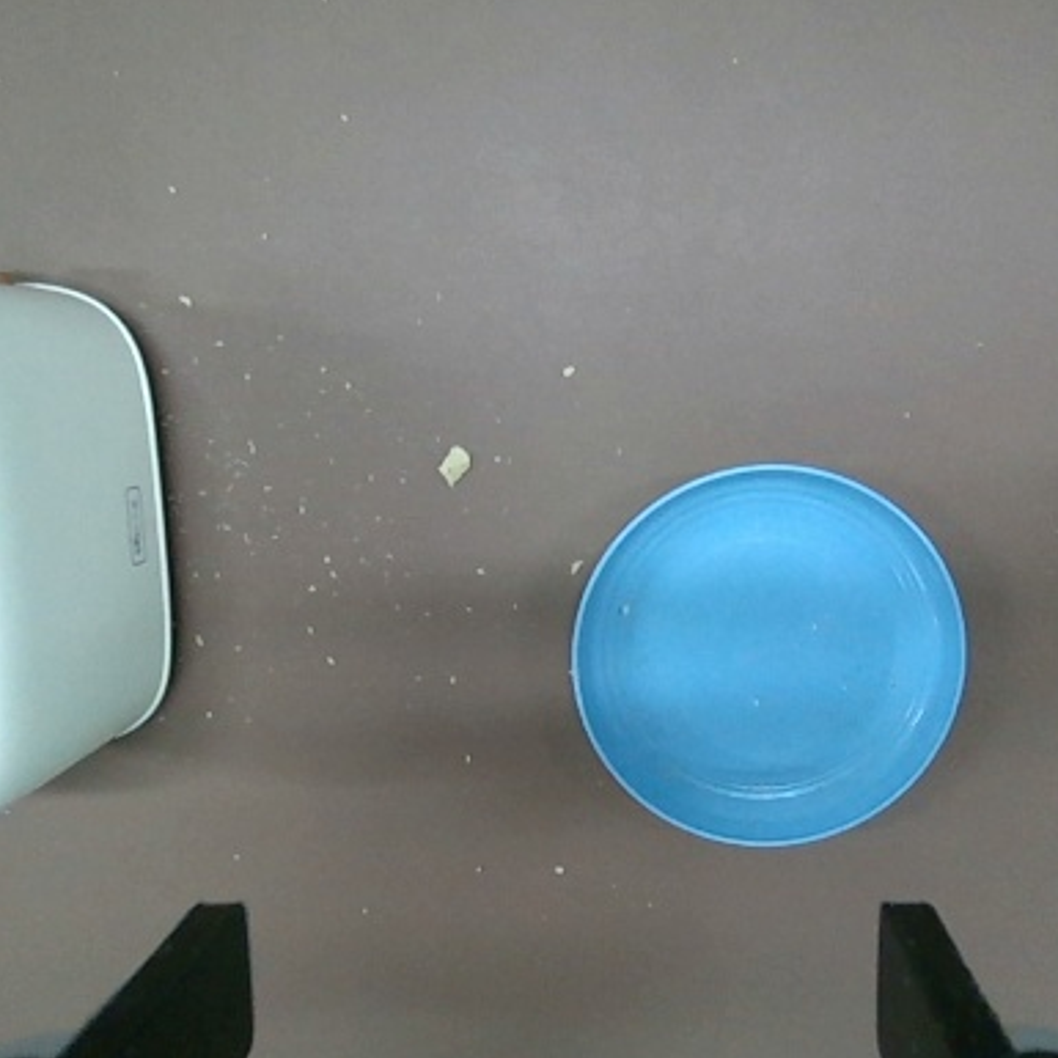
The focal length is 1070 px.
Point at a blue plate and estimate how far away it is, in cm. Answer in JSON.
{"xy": [770, 641], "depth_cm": 55.5}
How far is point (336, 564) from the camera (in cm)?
55.5
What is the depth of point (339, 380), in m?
0.540
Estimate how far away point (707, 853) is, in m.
0.576
